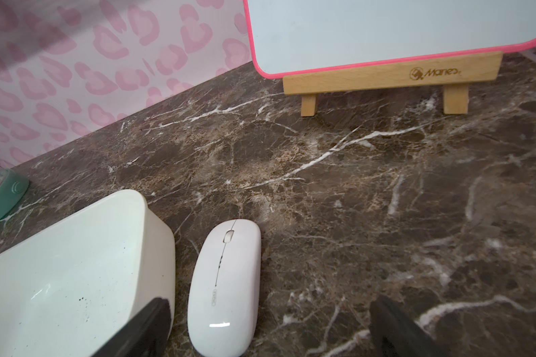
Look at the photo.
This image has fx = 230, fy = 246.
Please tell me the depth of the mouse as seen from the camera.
About 181 millimeters.
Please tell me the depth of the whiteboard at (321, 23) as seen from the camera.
About 241 millimeters.
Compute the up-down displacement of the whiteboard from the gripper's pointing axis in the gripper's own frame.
120 millimeters up in the wrist view.
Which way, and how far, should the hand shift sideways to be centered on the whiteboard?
56 millimeters right to line up with the whiteboard.
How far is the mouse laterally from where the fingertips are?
Probably 34 millimeters left.
